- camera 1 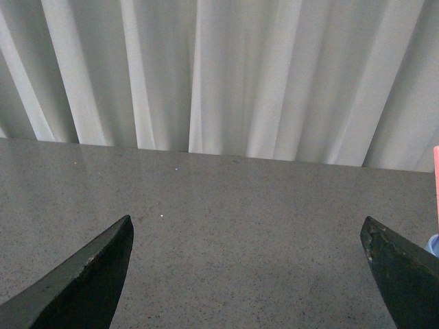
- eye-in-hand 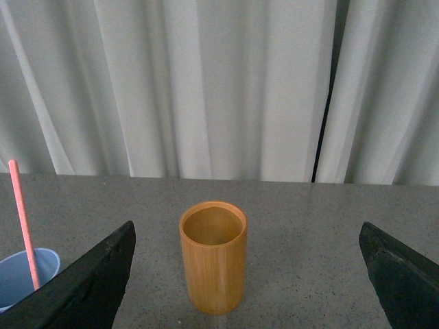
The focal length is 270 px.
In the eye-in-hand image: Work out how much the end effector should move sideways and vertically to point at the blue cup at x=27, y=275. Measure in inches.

left: 9.5 / down: 8.2

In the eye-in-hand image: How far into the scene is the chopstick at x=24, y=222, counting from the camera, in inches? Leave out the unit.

12.4

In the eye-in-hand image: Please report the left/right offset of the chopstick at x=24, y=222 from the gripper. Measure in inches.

left: 9.3

